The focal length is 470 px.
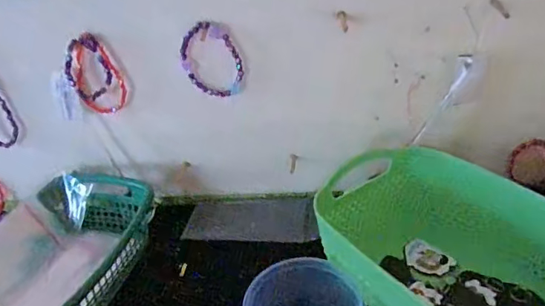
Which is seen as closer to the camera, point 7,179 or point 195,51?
point 195,51

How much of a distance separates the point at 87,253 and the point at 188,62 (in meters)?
0.235

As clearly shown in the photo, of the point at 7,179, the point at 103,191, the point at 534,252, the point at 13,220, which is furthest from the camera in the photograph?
the point at 7,179

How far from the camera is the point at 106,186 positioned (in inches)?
21.93

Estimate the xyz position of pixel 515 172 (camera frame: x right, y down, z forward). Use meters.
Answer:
(0.274, 0.022, 0.535)

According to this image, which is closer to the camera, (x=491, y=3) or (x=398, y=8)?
(x=491, y=3)

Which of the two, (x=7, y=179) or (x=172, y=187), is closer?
(x=172, y=187)

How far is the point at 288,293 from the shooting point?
1.390 ft

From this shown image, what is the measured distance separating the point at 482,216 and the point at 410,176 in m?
0.077

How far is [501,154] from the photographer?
528 mm

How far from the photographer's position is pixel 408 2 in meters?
0.529

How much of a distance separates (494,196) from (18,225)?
479mm

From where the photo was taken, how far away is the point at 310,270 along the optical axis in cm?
43.4

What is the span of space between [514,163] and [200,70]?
1.192 feet

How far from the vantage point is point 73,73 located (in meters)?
0.498

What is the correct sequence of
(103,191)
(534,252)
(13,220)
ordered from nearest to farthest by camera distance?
(534,252), (13,220), (103,191)

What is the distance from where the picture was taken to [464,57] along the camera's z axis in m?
0.475

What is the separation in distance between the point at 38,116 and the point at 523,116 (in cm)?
66.1

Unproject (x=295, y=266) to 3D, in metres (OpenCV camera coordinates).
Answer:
(0.021, 0.103, 0.431)

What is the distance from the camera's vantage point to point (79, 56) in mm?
498

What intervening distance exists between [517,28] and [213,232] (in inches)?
15.19

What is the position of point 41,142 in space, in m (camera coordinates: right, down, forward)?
(-0.353, -0.017, 0.716)

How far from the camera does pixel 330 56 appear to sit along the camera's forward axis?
0.593 meters
